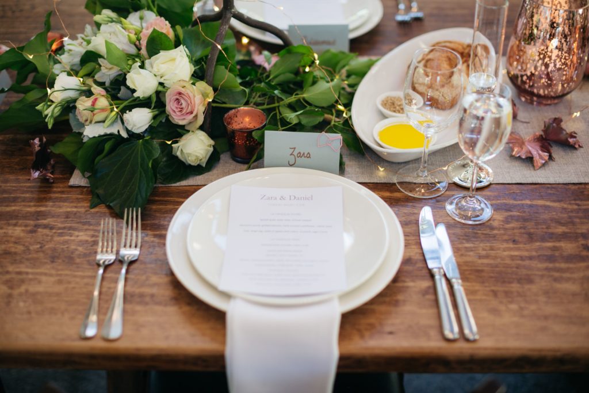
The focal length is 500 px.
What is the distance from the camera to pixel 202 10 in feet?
5.51

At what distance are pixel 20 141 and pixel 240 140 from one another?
0.54 meters

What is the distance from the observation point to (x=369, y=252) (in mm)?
806

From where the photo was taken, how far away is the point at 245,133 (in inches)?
40.4

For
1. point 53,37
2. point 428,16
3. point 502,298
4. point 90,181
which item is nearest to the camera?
point 502,298

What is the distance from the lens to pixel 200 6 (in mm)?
1690

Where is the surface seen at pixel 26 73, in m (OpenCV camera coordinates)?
(-0.64, -0.30, 1.21)

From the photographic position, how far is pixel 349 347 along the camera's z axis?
72 cm

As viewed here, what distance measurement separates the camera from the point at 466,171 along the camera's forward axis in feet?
3.43

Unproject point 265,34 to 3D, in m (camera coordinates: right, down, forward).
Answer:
(-0.09, -0.49, 1.52)

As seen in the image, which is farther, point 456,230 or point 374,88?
point 374,88

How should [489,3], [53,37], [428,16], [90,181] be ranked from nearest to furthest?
[90,181] < [489,3] < [53,37] < [428,16]

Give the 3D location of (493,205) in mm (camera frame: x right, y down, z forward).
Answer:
(379, 18, 959)

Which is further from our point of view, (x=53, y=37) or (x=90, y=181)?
(x=53, y=37)

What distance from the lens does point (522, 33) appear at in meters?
1.14

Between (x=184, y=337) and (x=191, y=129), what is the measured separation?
0.44 metres

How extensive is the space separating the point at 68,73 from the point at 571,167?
109 centimetres

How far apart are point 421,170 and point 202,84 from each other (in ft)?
1.56

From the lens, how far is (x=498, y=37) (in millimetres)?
1146

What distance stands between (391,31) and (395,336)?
1121 millimetres

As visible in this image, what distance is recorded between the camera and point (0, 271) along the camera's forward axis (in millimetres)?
843

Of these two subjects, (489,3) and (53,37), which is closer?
(489,3)

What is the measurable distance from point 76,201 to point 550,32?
1.06 meters
